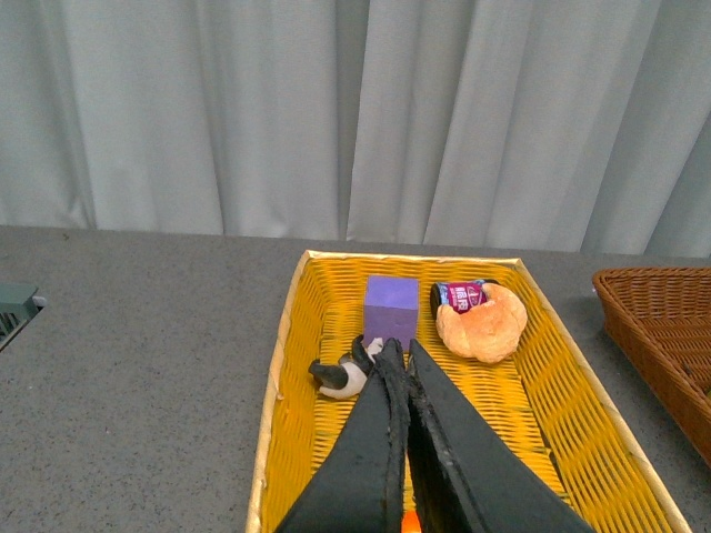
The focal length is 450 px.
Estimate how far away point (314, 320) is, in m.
0.514
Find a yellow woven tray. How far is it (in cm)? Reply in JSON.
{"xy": [544, 391], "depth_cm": 43.1}
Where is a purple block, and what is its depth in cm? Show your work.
Location: (391, 305)
Edge pixels: (365, 311), (417, 315)
Size in pixels = √((417 − 365)² + (315 − 311)²) = 52 px
Actual size ≈ 5.4 cm
Depth = focal length × actual size ÷ size in pixels = 450 × 5.4 ÷ 52 = 46.7 cm
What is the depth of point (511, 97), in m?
0.581
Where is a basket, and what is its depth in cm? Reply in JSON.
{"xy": [658, 308], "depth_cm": 56.6}
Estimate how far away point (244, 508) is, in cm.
34.7
